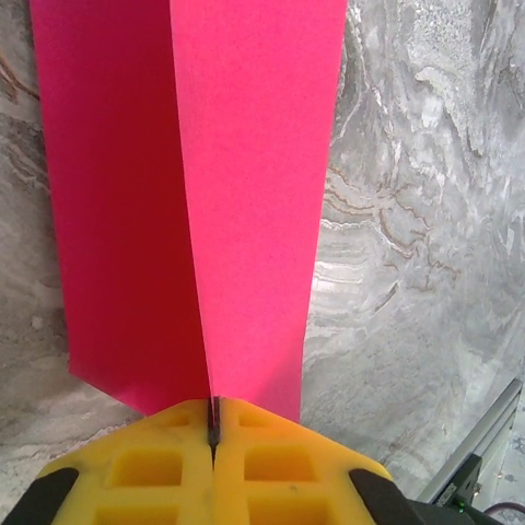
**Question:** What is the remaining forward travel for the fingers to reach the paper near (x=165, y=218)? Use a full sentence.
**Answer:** The fingertips would come level with the paper near (x=165, y=218) after a forward move of 0.9cm.

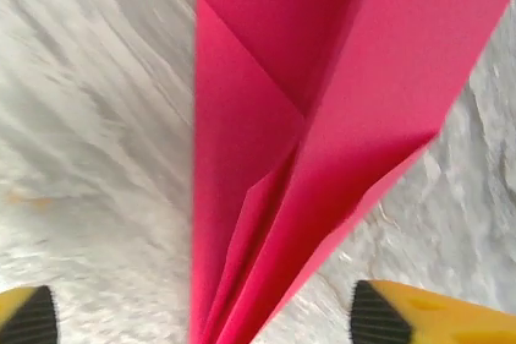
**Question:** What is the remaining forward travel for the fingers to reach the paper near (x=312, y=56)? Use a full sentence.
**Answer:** The fingertips would come level with the paper after a forward move of 7.7cm.

